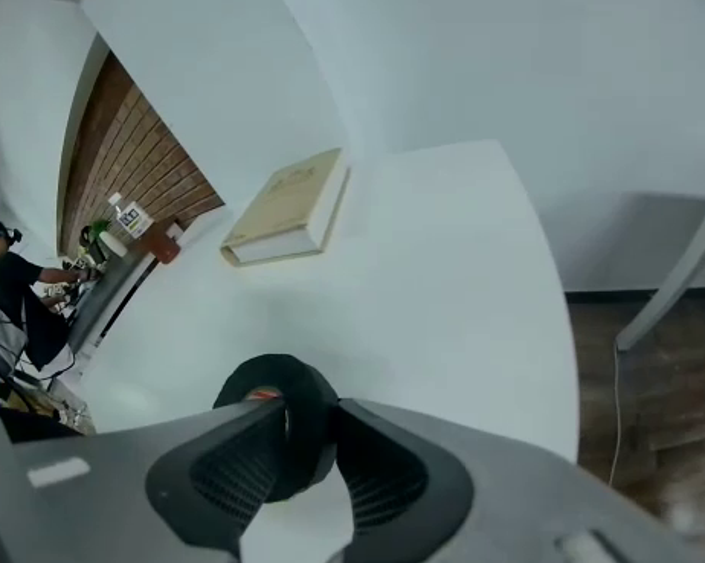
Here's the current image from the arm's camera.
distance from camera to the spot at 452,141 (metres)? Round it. The camera is 0.33 metres from the spot at 452,141.
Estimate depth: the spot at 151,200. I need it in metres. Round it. The depth is 0.77 metres.
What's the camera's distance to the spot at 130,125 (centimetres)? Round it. The depth is 49 centimetres.
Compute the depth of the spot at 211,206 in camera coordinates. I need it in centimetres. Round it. It's roughly 78 centimetres from the lens.
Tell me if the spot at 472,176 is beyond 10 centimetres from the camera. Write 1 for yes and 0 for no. 1
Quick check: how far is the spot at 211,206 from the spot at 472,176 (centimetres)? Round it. They're about 88 centimetres apart.
